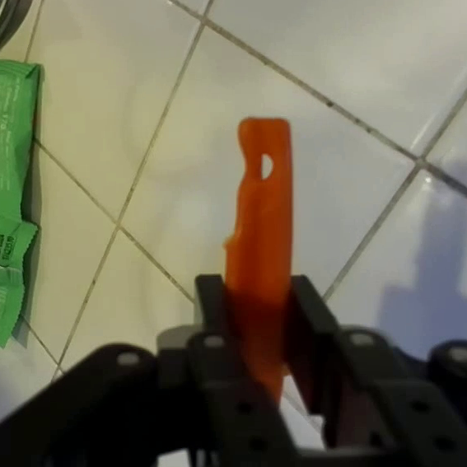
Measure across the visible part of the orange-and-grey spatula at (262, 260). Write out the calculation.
True size ≈ 1.7 cm
Endpoints: (226, 259), (291, 261)
Size in the image = √((291 − 226)² + (261 − 259)²) = 65 px
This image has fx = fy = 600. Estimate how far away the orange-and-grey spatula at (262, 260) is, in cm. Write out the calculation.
Depth = focal length × true size ÷ size in the image = 600 × 1.7 ÷ 65 = 15.7 cm
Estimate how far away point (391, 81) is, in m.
0.21
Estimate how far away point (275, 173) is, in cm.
15.4
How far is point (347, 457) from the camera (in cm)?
9.6
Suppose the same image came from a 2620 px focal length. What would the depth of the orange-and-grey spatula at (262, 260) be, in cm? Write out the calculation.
Depth = focal length × true size ÷ size in the image = 2620 × 1.7 ÷ 65 = 68.5 cm
